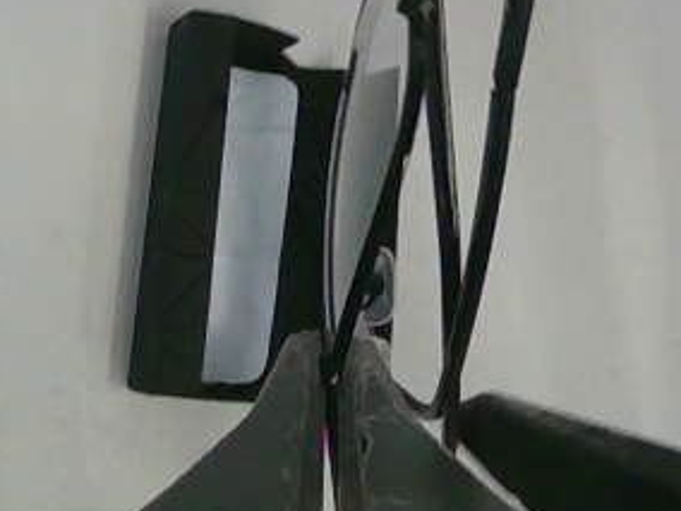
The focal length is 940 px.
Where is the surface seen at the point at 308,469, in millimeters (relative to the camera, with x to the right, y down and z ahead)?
(-3, 21, 93)

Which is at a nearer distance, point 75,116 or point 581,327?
point 75,116

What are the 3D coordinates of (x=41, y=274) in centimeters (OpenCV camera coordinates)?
(-11.8, 0.7, 37.1)

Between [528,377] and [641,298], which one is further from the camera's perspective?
[641,298]

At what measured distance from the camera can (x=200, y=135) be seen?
0.385m

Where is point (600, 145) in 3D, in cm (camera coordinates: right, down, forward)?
(15.8, -6.7, 56.7)

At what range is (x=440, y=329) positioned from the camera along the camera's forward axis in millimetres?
472

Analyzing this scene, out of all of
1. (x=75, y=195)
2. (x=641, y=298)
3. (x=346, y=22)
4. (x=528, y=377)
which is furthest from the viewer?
(x=641, y=298)

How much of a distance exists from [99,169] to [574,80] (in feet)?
0.997

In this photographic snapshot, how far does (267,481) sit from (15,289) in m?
0.301

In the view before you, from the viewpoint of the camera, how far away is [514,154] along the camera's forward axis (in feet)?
1.723

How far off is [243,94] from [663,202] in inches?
12.12

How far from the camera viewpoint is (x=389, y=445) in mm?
98

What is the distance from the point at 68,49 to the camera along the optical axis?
1.265 feet

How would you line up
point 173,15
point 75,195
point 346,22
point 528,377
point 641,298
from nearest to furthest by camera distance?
point 75,195 → point 173,15 → point 346,22 → point 528,377 → point 641,298

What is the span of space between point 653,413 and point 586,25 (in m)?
0.241

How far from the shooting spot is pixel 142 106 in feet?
1.317

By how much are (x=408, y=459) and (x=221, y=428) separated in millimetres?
325

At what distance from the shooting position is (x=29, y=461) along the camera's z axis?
0.361 metres

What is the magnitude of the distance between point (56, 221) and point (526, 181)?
269 millimetres

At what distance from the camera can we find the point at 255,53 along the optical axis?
415 millimetres

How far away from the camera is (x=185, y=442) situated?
39.8 cm
